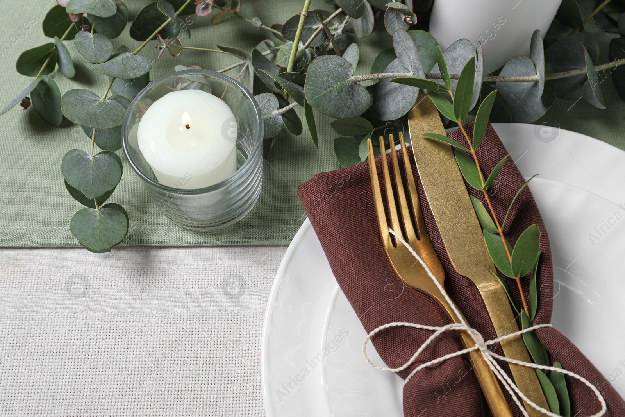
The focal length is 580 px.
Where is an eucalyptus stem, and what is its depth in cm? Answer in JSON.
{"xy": [494, 215], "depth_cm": 29.0}
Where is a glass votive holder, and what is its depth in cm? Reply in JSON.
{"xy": [218, 194], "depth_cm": 30.0}
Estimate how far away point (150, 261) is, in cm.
33.7
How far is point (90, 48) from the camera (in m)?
0.331
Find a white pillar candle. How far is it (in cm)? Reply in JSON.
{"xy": [189, 138], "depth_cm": 29.6}
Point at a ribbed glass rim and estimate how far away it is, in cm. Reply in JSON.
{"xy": [215, 185], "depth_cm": 28.7}
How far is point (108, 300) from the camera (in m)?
0.330
